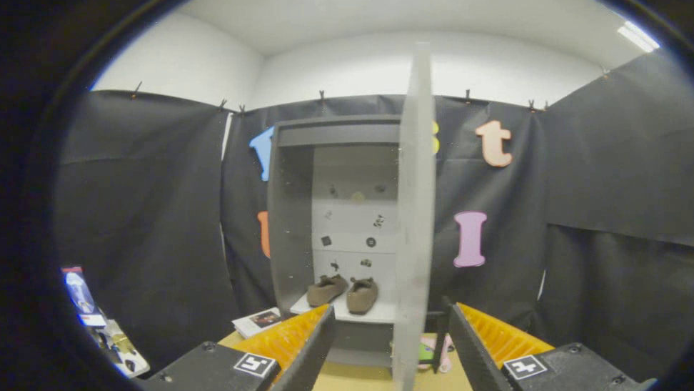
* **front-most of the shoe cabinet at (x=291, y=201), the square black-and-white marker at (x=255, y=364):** The square black-and-white marker
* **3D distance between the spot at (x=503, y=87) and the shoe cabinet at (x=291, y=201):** 1272mm
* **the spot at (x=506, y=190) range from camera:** 915mm
